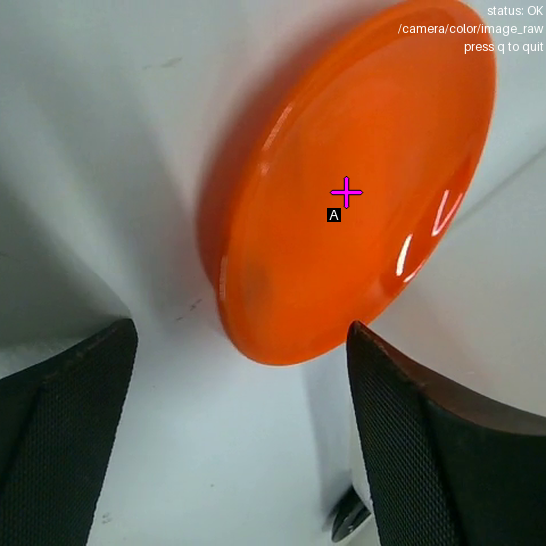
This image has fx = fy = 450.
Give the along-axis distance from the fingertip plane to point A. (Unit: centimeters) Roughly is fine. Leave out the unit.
6
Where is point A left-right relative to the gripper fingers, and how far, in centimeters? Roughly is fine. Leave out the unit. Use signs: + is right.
4
